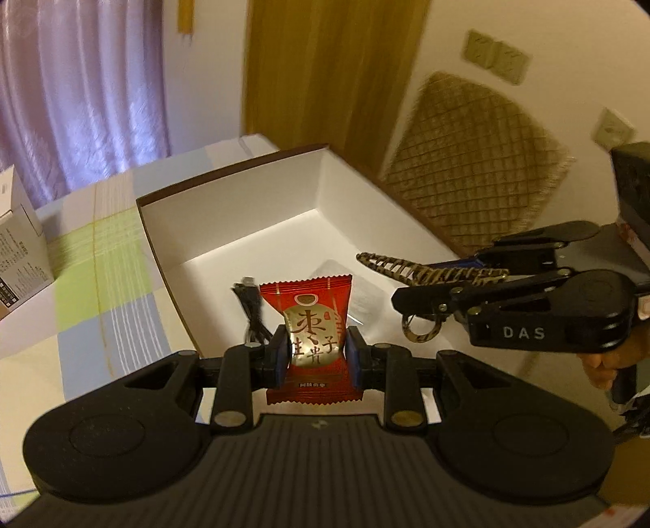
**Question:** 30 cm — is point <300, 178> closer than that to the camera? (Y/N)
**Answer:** N

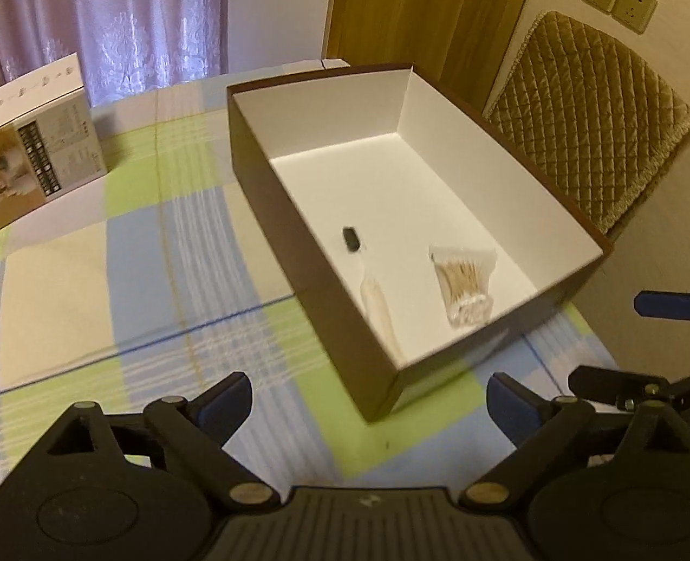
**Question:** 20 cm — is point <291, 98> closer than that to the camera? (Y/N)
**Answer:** N

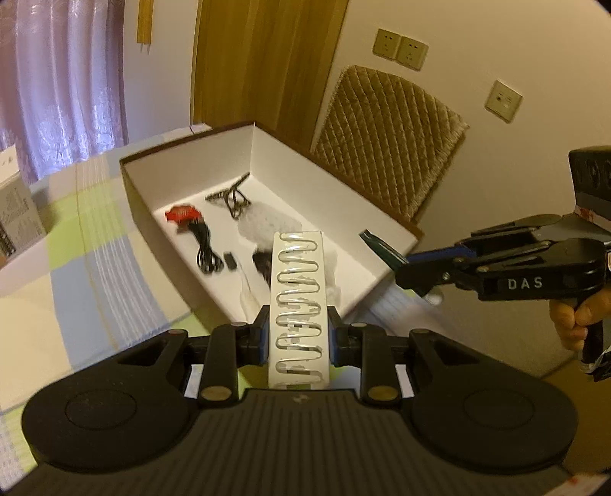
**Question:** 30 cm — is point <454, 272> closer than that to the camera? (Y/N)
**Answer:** Y

